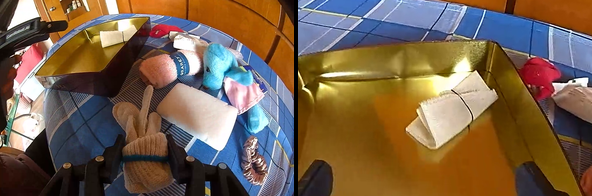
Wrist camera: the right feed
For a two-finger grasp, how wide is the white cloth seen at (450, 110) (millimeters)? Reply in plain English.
The breadth of the white cloth seen at (450, 110) is about 45 millimeters.
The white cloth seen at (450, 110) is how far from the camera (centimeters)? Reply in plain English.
The white cloth seen at (450, 110) is at a depth of 27.2 centimeters.
